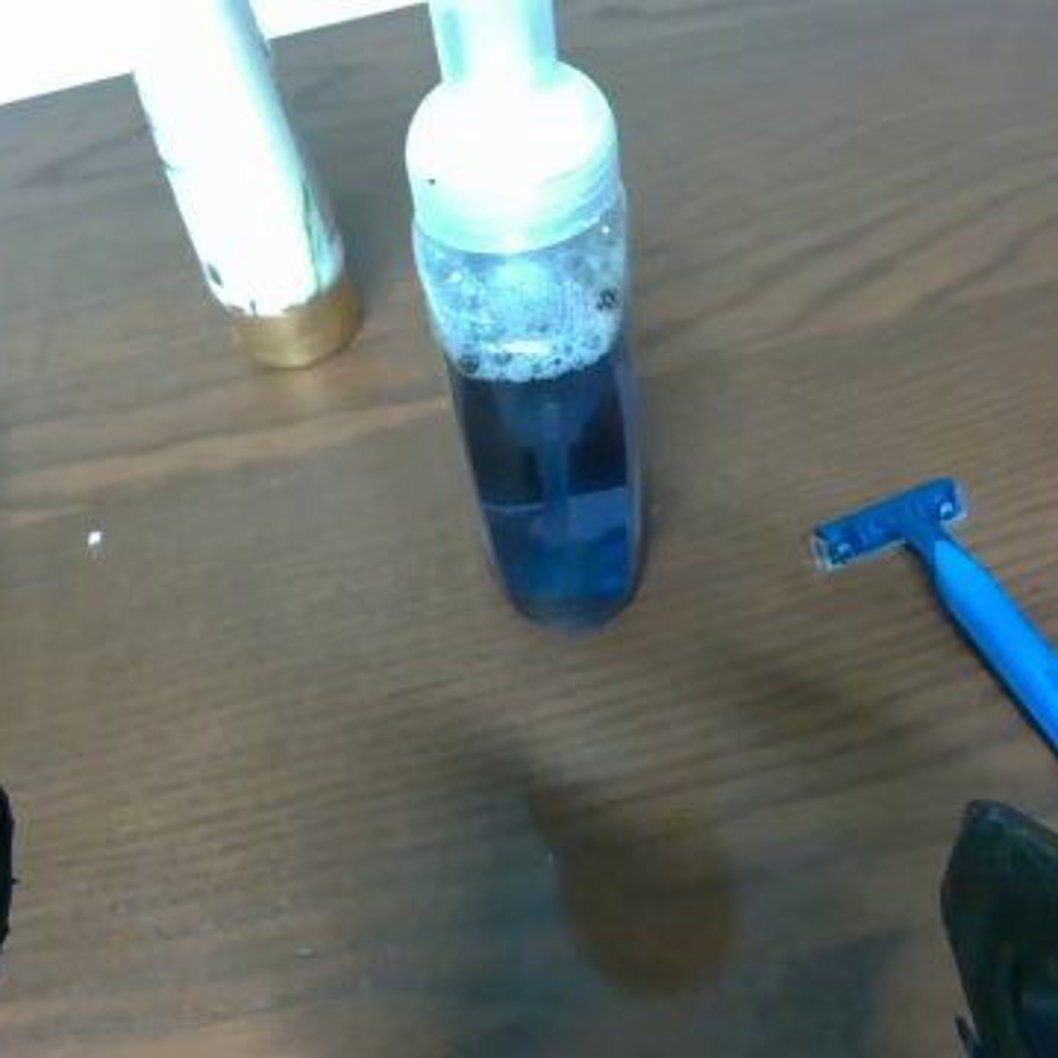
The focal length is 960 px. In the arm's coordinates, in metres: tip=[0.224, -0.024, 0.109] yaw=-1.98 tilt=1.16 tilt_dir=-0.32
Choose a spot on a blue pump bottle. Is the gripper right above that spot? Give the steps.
Blue pump bottle: at (536, 351)
Spot straight below the gripper: below the image
Offset right in the image ≈ 0.007 m
Offset up in the image ≈ 0.113 m
Image right, in the arm's axes = (cos(yaw), sin(yaw)) = (cos(-1.98), sin(-1.98)) = (-0.398, -0.917)
Image up, in the arm's axes = (-sin(yaw), cos(yaw)) = (0.917, -0.398)
Move = offset right * image right + offset up * image up = 0.007 * (-0.398, -0.917) + 0.113 * (0.917, -0.398) = (0.101, -0.051) m
New position = tip + move = (0.224, -0.024) + (0.101, -0.051) = (0.325, -0.075) m
Length of the move = sqrt(0.101^2 + (-0.051)^2) = 0.113 m
Lined up (within 0.02 m)? 0.113 >= 0.02, so no
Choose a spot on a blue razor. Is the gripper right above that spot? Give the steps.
Blue razor: at (1041, 692)
Spot straight below the gripper: below the image
Offset right in the image ≈ 0.108 m
Offset up in the image ≈ 0.077 m
Image right, in the arm's axes = (cos(yaw), sin(yaw)) = (cos(-1.98), sin(-1.98)) = (-0.398, -0.917)
Image up, in the arm's axes = (-sin(yaw), cos(yaw)) = (0.917, -0.398)
Move = offset right * image right + offset up * image up = 0.108 * (-0.398, -0.917) + 0.077 * (0.917, -0.398) = (0.028, -0.130) m
New position = tip + move = (0.224, -0.024) + (0.028, -0.130) = (0.252, -0.154) m
Length of the move = sqrt(0.028^2 + (-0.130)^2) = 0.133 m
Lined up (within 0.02 m)? 0.133 >= 0.02, so no
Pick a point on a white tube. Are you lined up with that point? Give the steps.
White tube: at (233, 163)
Spot straight below the gripper: below the image
Offset right in the image ≈ -0.084 m
Offset up in the image ≈ 0.238 m
Image right, in the arm's axes = (cos(yaw), sin(yaw)) = (cos(-1.98), sin(-1.98)) = (-0.398, -0.917)
Image up, in the arm's axes = (-sin(yaw), cos(yaw)) = (0.917, -0.398)
Move = offset right * image right + offset up * image up = -0.084 * (-0.398, -0.917) + 0.238 * (0.917, -0.398) = (0.252, -0.018) m
New position = tip + move = (0.224, -0.024) + (0.252, -0.018) = (0.476, -0.042) m
Length of the move = sqrt(0.252^2 + (-0.018)^2) = 0.253 m
Lined up (within 0.02 m)? 0.253 >= 0.02, so no
